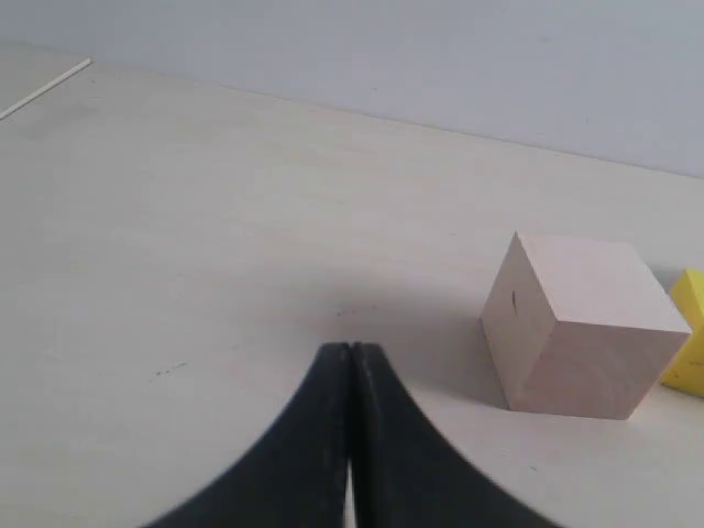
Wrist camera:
Q: Say the depth of the large cube.
A: approx. 29 centimeters
